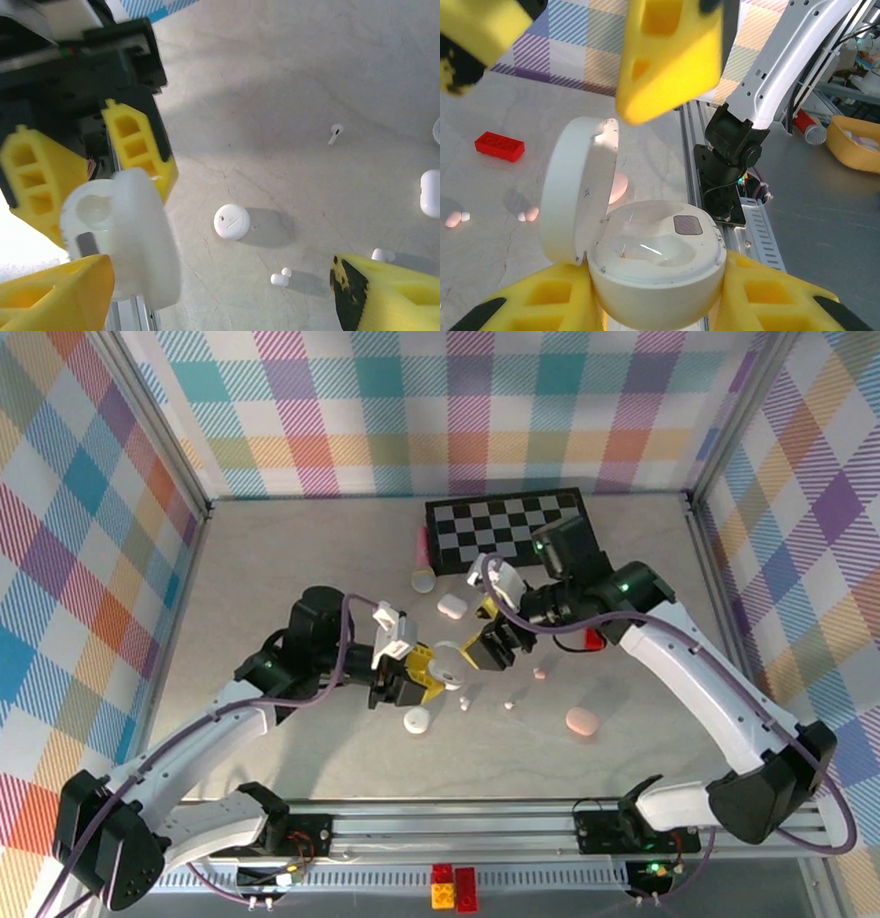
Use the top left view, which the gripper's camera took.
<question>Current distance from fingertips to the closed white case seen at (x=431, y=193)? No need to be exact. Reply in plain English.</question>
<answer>The straight-line distance between the gripper tips and the closed white case seen at (x=431, y=193) is 33cm.</answer>
